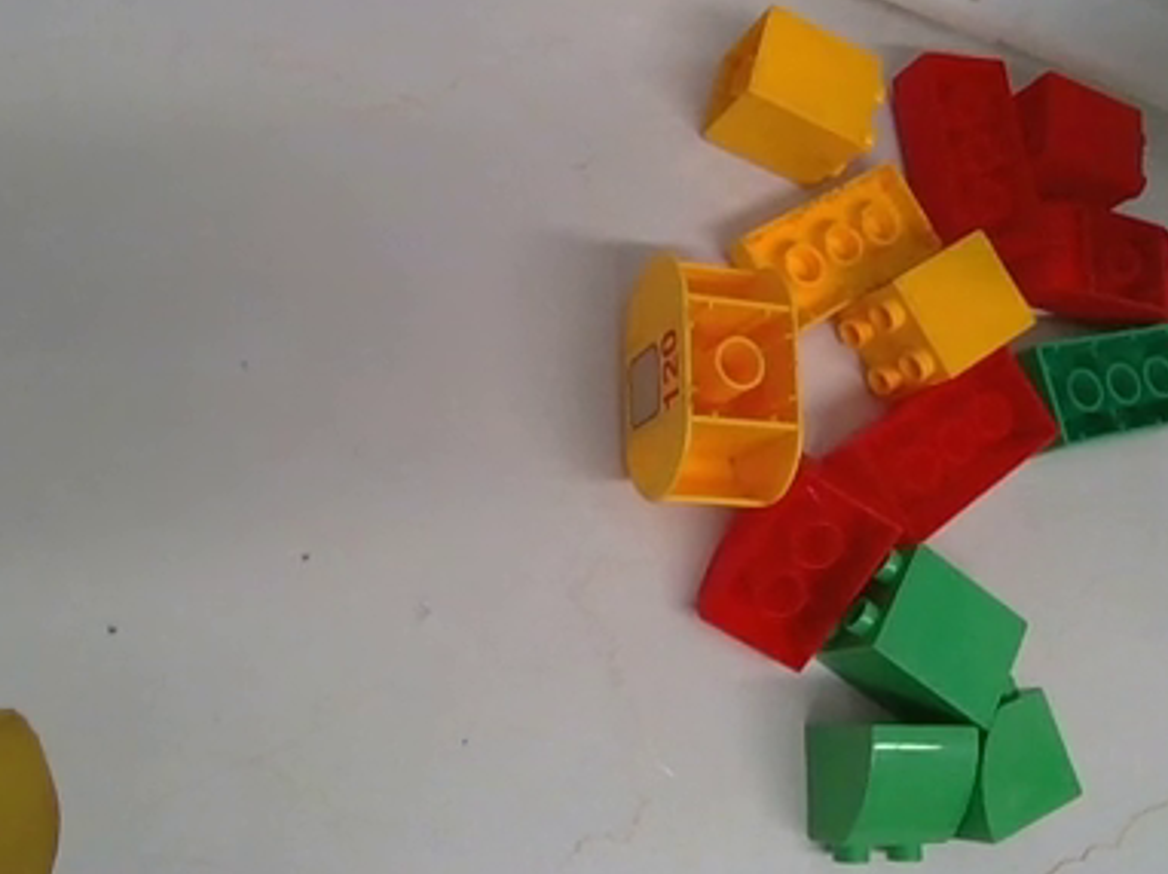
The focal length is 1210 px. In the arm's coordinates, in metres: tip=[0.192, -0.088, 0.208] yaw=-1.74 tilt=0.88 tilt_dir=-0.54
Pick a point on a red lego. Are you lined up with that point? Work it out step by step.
Red lego: at (793, 560)
Where the gripper would land if it went straight down: (292, 766)
Offset right in the picture ≈ 0.119 m
Offset up in the picture ≈ 0.049 m
Picture right, in the arm's axes = (cos(yaw), sin(yaw)) = (cos(-1.74), sin(-1.74)) = (-0.168, -0.986)
Picture up, in the arm's axes = (-sin(yaw), cos(yaw)) = (0.986, -0.168)
Move = offset right × picture right + offset up × picture up = 0.119 × (-0.168, -0.986) + 0.049 × (0.986, -0.168) = (0.028, -0.126) m
New position = tip + move = (0.192, -0.088) + (0.028, -0.126) = (0.220, -0.214) m
Distance to move = √(0.028² + (-0.126)²) = 0.129 m
Lined up (within 0.02 m)? 0.129 ≥ 0.02, so no
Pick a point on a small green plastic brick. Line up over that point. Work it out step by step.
Small green plastic brick: at (888, 783)
Where the gripper would land if it went straight down: (292, 766)
Offset right in the picture ≈ 0.138 m
Offset up in the picture ≈ -0.006 m
Picture right, in the arm's axes = (cos(yaw), sin(yaw)) = (cos(-1.74), sin(-1.74)) = (-0.168, -0.986)
Picture up, in the arm's axes = (-sin(yaw), cos(yaw)) = (0.986, -0.168)
Move = offset right × picture right + offset up × picture up = 0.138 × (-0.168, -0.986) + (-0.006) × (0.986, -0.168) = (-0.029, -0.135) m
New position = tip + move = (0.192, -0.088) + (-0.029, -0.135) = (0.163, -0.223) m
Distance to move = √((-0.029)² + (-0.135)²) = 0.138 m
Lined up already (within 0.02 m)? 0.138 ≥ 0.02, so no
